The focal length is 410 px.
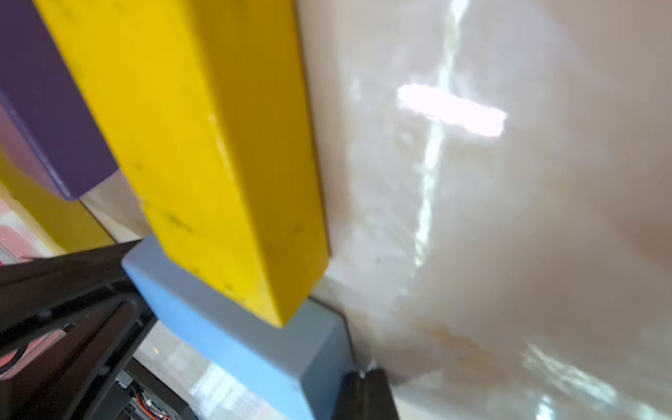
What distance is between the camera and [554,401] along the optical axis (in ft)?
0.225

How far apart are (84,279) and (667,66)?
126 mm

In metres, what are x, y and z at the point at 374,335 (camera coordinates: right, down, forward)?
(0.008, 0.024, 0.089)

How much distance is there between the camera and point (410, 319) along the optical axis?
0.254ft

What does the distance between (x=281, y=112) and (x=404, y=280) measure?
35 mm

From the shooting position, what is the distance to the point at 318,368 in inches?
3.30

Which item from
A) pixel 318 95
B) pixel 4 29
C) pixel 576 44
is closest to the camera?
pixel 576 44

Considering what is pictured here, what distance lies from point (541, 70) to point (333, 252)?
4.9 centimetres

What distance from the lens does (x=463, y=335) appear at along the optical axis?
0.071 metres

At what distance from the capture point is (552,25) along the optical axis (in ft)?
0.113

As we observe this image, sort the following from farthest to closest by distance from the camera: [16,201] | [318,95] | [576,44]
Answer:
[16,201] > [318,95] > [576,44]

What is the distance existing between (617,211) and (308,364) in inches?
2.29

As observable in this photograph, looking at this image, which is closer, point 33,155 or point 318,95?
point 318,95

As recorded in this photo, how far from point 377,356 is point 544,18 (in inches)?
2.99

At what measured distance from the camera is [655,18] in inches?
1.19

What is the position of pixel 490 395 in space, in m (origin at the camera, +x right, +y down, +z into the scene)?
(0.029, 0.031, 0.078)

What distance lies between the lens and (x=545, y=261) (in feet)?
0.169

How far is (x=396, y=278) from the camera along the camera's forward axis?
0.236 ft

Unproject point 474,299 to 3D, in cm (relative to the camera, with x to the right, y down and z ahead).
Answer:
(2.1, 1.3, 6.4)

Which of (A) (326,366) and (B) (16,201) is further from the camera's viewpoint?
(B) (16,201)

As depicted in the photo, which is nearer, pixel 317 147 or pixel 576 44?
pixel 576 44

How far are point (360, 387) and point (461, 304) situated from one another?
36 millimetres

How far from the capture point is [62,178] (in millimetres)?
97
